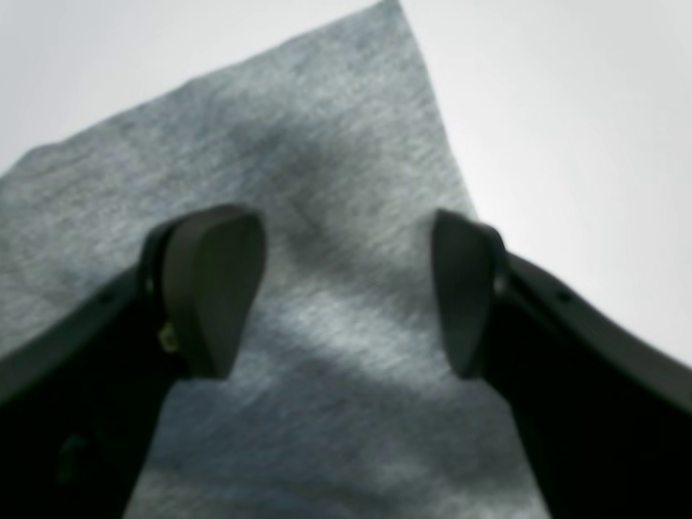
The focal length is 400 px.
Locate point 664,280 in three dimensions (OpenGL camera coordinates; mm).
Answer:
(94, -6, -118)

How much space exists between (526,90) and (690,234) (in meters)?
0.064

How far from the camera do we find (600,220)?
0.119 m

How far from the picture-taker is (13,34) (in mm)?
122

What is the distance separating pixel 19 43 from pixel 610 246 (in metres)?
0.194

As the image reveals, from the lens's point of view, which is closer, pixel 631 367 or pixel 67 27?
pixel 631 367

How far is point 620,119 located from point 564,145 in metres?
0.017

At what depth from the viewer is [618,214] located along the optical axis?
11.8cm

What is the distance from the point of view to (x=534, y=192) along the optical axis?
4.73 inches

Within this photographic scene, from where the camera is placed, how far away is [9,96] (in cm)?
12.4

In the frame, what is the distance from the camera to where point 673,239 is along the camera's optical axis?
0.117 meters

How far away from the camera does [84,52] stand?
123 mm

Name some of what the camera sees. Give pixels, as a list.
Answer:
- T-shirt [249,181]

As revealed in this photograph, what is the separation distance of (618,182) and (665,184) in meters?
0.013

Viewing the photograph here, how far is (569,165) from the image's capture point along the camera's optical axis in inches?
4.66

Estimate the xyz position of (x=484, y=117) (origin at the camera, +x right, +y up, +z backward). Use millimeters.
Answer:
(42, 42, -119)

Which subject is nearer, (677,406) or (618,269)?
(677,406)
